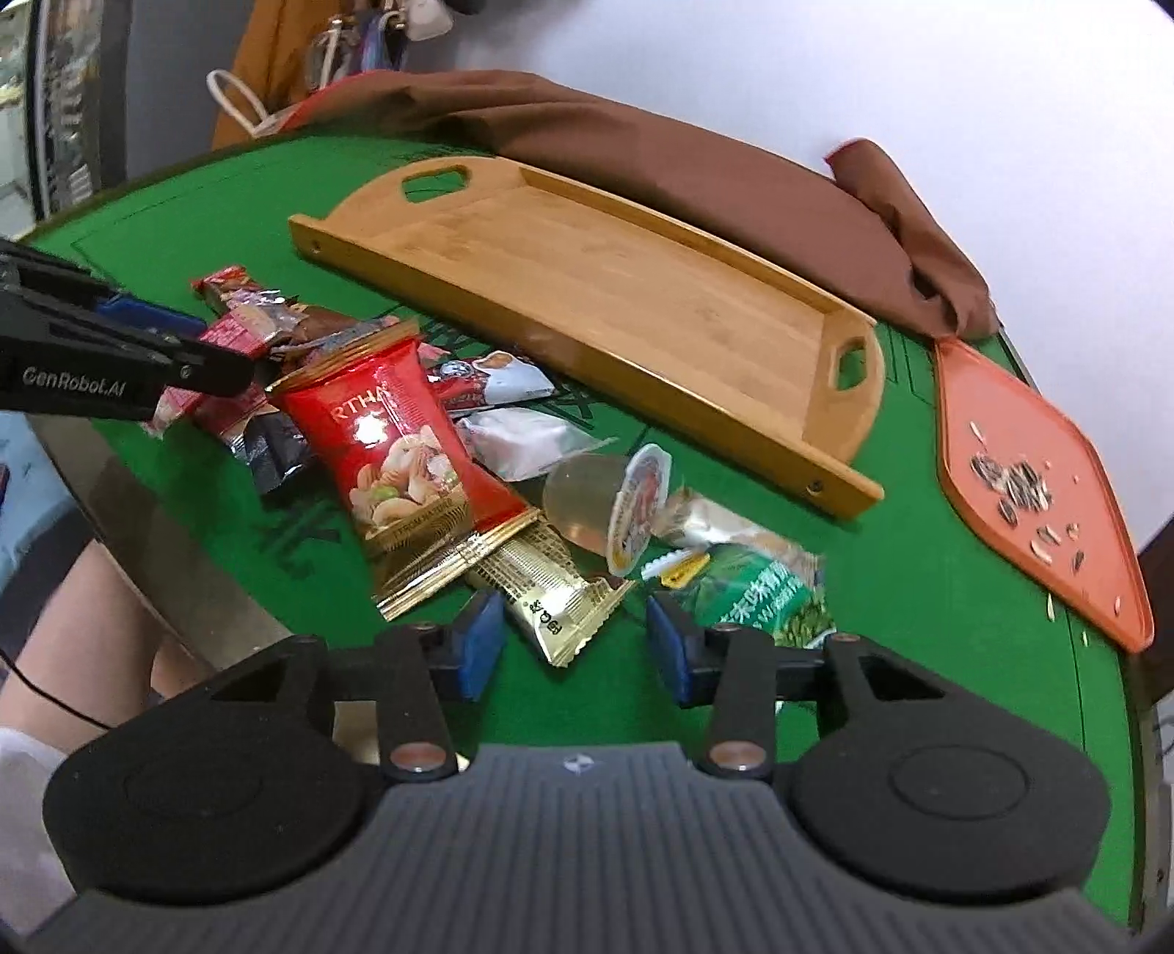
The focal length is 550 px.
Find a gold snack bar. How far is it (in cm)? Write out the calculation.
Position in the image: (547, 588)
Edges: (502, 546), (597, 631)
Apparent size = sqrt((597 - 502)^2 + (631 - 546)^2) = 127 px
Actual size ≈ 4.2 cm
Depth = focal length * actual size / apparent size = 550 * 4.2 / 127 = 18.2 cm
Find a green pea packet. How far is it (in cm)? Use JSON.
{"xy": [757, 594], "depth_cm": 17.8}
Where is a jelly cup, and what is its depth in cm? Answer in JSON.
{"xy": [610, 502], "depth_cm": 17.9}
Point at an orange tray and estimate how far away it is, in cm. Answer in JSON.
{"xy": [1029, 470], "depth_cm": 33.1}
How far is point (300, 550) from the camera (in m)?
0.174
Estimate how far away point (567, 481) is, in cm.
18.8
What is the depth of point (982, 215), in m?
0.745
